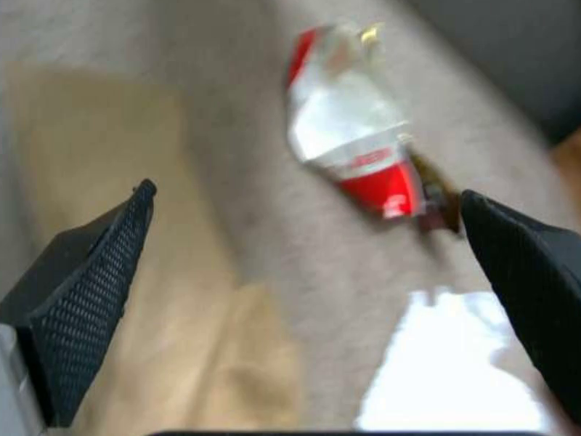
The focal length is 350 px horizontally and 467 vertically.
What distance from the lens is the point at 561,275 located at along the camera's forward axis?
8.2 centimetres

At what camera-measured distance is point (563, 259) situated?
8.5 cm

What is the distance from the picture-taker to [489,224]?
0.351ft

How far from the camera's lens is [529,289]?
9.2cm

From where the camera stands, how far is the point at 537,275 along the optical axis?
0.089 metres

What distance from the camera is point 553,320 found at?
3.34 inches

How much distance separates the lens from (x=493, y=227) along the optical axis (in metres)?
0.105

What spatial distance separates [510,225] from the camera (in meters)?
0.098

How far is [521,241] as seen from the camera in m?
0.094
